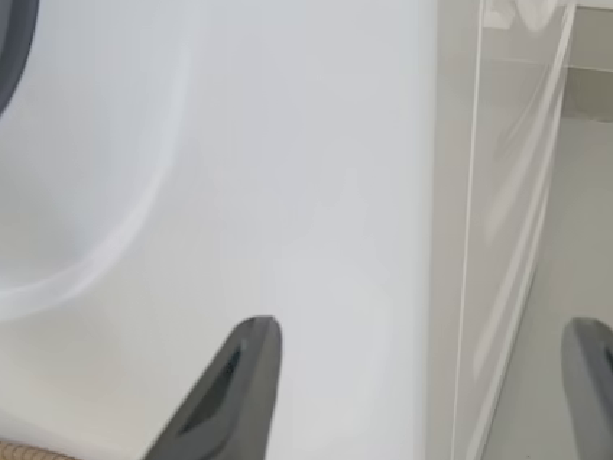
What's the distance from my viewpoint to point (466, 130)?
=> Roughly 0.235 m
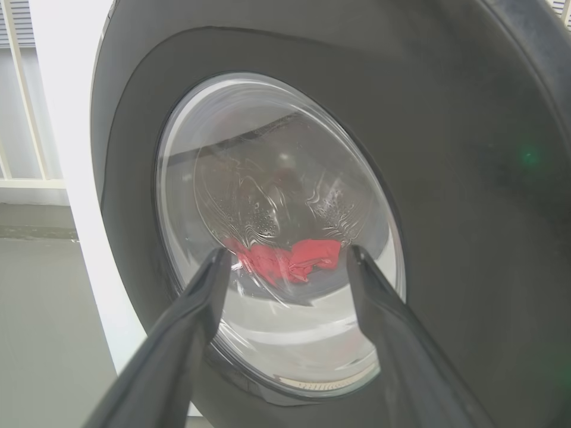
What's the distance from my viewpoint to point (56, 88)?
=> Roughly 0.342 m
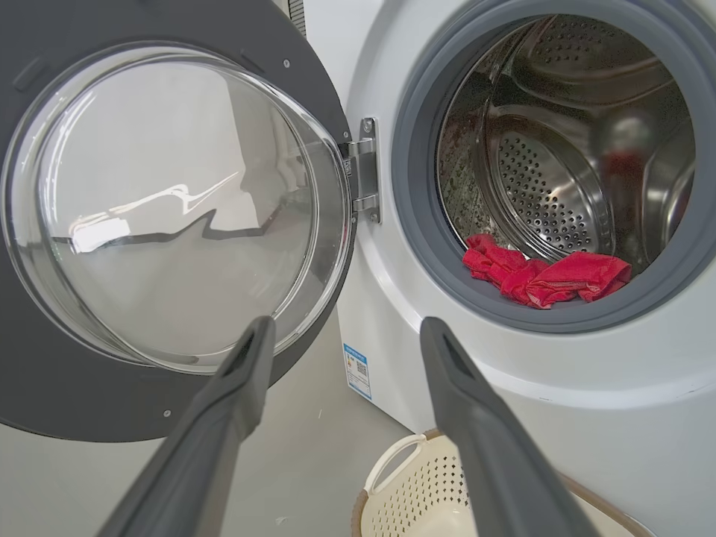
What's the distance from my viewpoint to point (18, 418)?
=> Roughly 0.251 m
